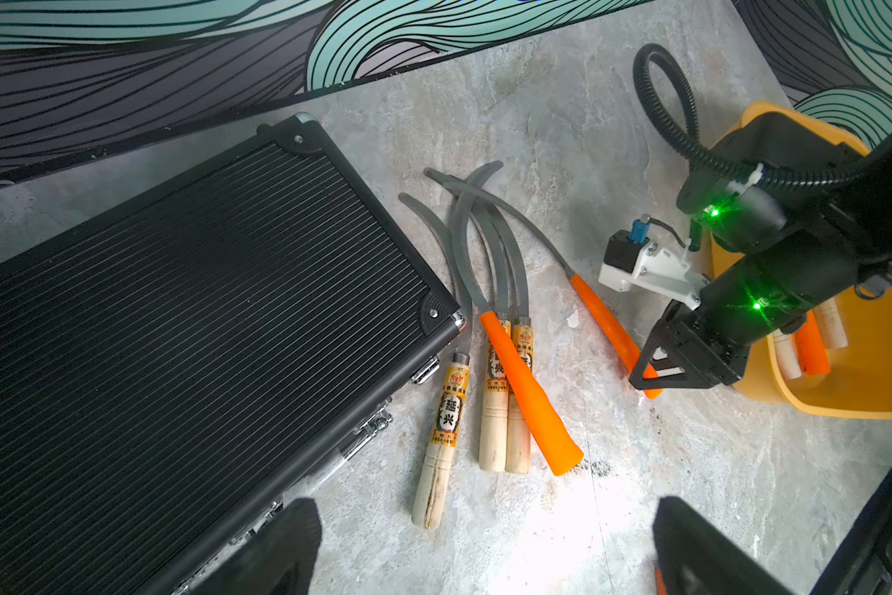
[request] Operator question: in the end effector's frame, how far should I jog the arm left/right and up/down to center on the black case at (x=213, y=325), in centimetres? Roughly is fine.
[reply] The sideways and vertical offset from the gripper's axis to the black case at (x=213, y=325) is 18 cm to the left and 2 cm down.
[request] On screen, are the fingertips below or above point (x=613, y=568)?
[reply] The fingertips appear above point (x=613, y=568) in the image.
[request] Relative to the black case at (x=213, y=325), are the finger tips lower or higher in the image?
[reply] The finger tips are lower in the image.
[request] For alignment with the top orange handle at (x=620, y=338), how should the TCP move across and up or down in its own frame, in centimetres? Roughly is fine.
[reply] Aligning the claw with the top orange handle at (x=620, y=338) in the gripper's frame takes 14 cm to the right and 10 cm down.
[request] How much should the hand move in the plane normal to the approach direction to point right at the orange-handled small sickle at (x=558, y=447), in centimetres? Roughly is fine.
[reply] Shift 6 cm to the right and 14 cm down.
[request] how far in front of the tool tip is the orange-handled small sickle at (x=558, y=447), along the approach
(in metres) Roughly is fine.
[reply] About 0.15 m.
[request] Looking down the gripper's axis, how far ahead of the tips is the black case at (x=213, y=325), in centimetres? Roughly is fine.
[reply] 14 cm ahead.
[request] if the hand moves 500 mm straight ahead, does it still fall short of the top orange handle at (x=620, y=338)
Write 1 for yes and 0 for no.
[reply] 0
